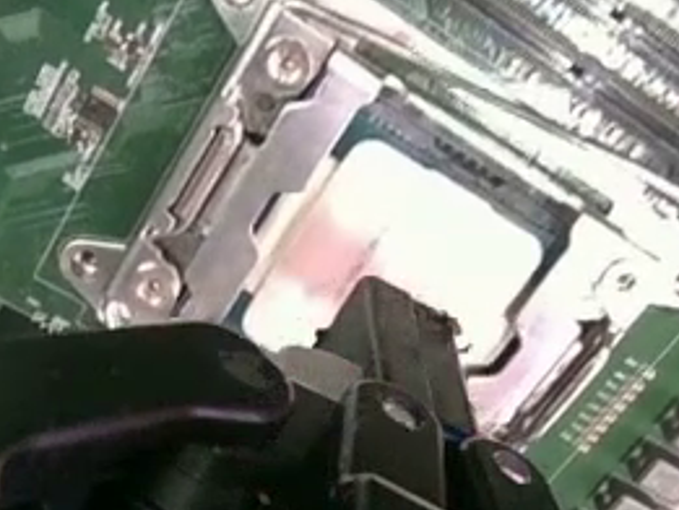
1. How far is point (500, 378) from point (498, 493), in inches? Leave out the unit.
2.9
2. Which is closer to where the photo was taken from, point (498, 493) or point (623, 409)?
point (498, 493)
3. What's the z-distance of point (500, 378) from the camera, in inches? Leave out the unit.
7.5
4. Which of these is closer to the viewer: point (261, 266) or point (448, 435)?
point (448, 435)
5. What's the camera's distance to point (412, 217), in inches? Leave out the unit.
7.1
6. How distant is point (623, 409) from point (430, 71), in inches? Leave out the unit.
3.0
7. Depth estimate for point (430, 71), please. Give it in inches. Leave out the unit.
6.9
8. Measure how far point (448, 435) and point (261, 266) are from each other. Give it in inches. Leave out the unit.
2.5
